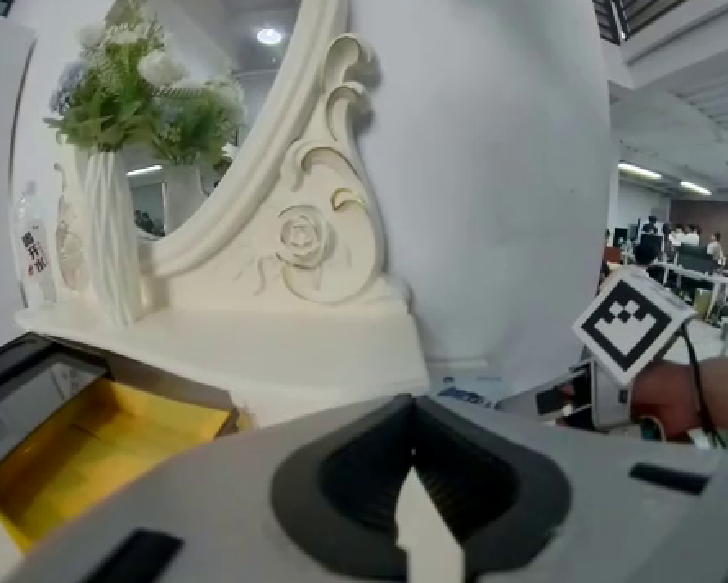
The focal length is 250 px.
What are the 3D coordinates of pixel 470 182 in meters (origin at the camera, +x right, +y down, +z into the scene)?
(0.132, -0.140, 0.276)

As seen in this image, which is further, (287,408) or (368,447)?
(287,408)

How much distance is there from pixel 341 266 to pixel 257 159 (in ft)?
0.488

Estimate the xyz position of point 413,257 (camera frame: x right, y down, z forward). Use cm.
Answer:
(6.3, -4.4, 31.5)

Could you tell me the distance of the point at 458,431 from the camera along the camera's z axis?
0.238 ft

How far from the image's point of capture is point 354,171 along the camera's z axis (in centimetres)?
24.5

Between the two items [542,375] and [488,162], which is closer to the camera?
[488,162]

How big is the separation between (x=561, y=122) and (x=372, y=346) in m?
0.388

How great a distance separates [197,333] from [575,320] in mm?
522

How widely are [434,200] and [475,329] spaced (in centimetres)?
19.3

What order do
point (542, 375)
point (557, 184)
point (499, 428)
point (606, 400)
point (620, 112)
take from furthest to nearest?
point (620, 112)
point (542, 375)
point (557, 184)
point (606, 400)
point (499, 428)

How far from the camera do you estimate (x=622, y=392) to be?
4.64 inches

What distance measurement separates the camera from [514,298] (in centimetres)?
31.0

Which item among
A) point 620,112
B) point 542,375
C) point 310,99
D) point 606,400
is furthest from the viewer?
point 620,112

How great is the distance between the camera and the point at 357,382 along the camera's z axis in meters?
0.182

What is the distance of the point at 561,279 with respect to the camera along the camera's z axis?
11.47 inches

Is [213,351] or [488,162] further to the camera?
[488,162]

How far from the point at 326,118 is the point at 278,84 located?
0.069 metres

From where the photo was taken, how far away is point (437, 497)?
0.279 ft

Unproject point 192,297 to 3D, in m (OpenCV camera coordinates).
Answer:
(-0.239, 0.011, 0.322)

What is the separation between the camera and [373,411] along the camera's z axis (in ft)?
0.304

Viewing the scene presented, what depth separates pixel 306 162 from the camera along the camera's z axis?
0.247 meters

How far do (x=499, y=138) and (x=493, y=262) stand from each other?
0.169m
